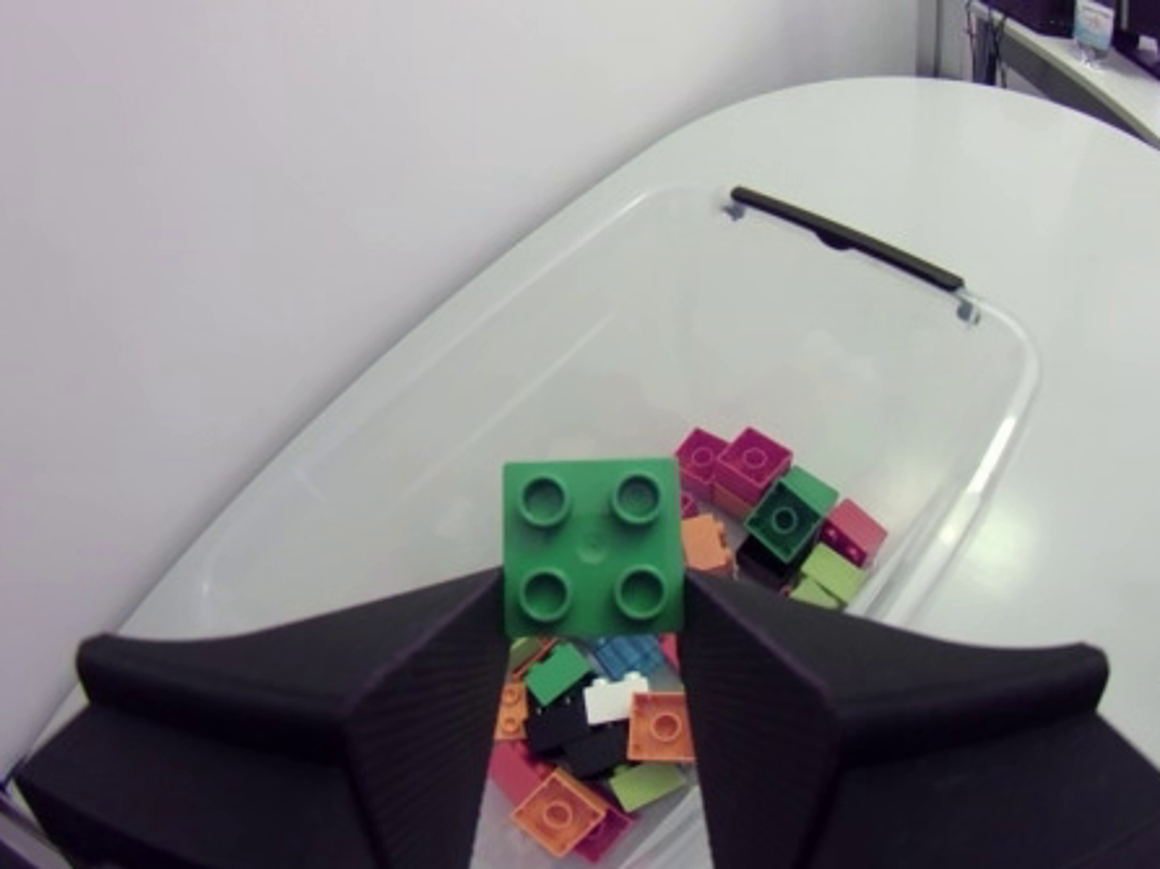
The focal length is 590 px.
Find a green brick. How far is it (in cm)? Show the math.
Pixel: (594, 542)
Edge pixels: (593, 459), (593, 641)
Size in the image = 641 - 459 = 182 px
Real size ~ 3.2 cm
Distance from the camera = focal length * real size / size in the image = 590 * 3.2 / 182 = 10.4 cm
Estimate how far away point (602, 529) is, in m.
0.100
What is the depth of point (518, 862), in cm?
24.9
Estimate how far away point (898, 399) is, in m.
0.231
